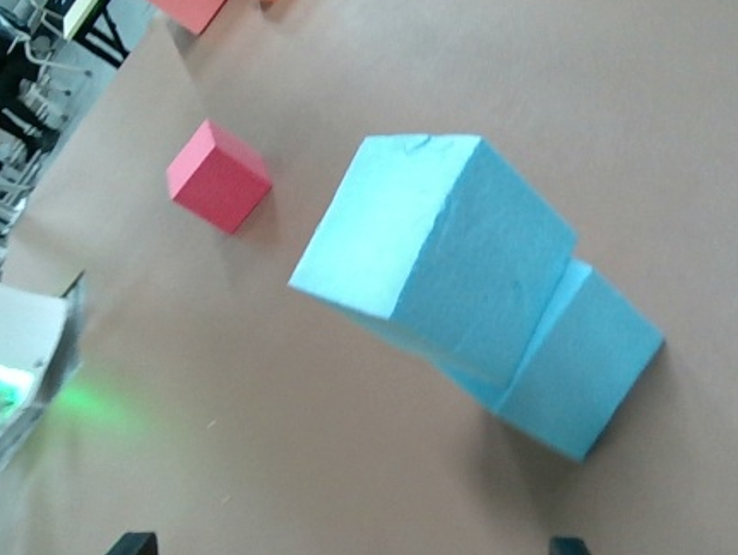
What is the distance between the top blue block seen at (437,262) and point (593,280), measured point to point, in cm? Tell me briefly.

roughly 6.2 centimeters

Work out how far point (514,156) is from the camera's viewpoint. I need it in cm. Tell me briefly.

About 36.8 centimeters from the camera.

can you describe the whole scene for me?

two light blue blocks are stacked on a brown surface, with a pinkish-red cube sitting nearby and parts of other reddish objects at the top edge. on the left there's a pale object with a glowing green light that tints the surface beside it. chairs and another table show in the top left background, and two dark tips poke in at the bottom edge.

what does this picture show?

it shows a tilted close-up view of blue and pinkish-red blocks on a brown tabletop, with a green light glowing off to the left.

